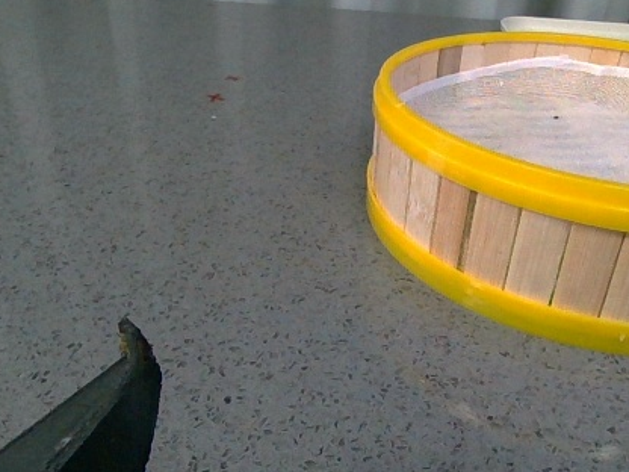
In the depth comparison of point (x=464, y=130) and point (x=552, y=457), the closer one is point (x=552, y=457).
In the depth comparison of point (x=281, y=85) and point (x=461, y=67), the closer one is point (x=461, y=67).
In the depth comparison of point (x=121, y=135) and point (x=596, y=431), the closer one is point (x=596, y=431).
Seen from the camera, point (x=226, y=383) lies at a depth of 0.202 meters.
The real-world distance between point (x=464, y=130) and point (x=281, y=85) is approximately 0.197 meters.
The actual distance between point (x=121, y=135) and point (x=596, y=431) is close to 0.314 meters.
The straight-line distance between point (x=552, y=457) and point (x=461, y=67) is 0.248 meters.
